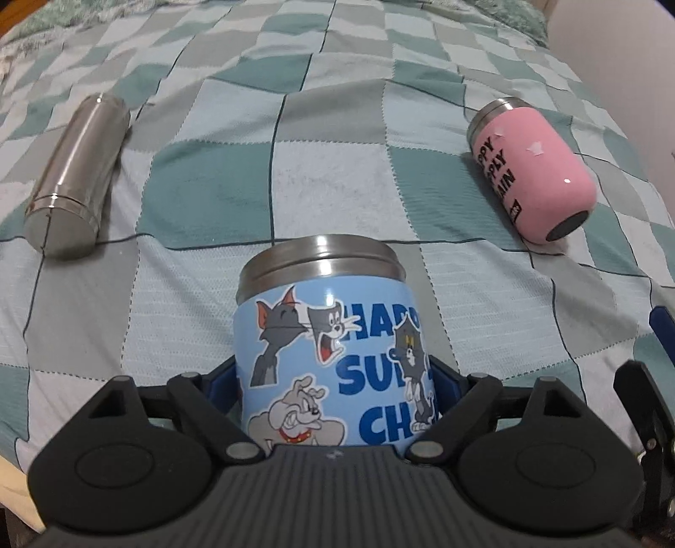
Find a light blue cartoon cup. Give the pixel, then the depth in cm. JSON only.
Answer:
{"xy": [333, 358], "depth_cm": 9.3}

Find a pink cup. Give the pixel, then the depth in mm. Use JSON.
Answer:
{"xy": [531, 169], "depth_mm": 194}

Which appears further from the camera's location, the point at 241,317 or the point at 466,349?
the point at 466,349

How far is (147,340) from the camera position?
0.156 m

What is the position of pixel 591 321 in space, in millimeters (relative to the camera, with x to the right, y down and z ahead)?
(208, 34, 195)

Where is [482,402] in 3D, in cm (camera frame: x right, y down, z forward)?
(4.1, 3.5, 7.9)

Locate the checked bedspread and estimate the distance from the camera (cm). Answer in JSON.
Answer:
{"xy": [337, 169], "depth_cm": 23.5}

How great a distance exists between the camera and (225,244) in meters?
0.192

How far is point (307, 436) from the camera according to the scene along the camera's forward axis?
8.6 centimetres

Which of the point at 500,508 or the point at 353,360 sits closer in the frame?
the point at 500,508

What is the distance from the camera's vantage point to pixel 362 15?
427 millimetres

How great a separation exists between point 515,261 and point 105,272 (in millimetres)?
291

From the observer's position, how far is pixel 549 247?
0.751 ft

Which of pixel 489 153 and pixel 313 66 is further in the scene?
pixel 313 66

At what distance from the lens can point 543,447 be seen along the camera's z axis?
51 mm

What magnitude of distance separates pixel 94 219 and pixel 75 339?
81 mm

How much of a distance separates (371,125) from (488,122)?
0.107 meters

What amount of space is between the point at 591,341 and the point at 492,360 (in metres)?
0.106

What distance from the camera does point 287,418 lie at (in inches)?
3.53

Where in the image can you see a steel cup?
(71,173)

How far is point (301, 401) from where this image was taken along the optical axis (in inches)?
3.53
